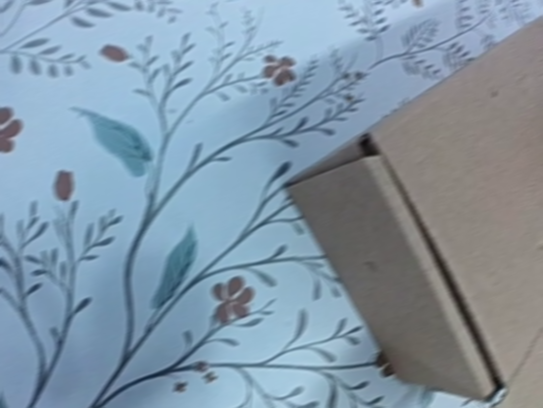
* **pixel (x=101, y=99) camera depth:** 0.13 meters
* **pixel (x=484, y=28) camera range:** 0.23 meters
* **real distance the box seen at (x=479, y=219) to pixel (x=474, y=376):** 0.05 meters
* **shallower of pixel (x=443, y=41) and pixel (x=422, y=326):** pixel (x=422, y=326)
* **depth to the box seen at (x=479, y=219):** 0.12 meters
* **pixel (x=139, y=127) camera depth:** 0.14 meters
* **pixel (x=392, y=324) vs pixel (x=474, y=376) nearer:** pixel (x=474, y=376)
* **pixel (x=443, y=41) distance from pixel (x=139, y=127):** 0.16 meters
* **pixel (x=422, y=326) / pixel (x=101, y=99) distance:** 0.13 meters
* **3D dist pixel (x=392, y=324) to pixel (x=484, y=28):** 0.19 meters
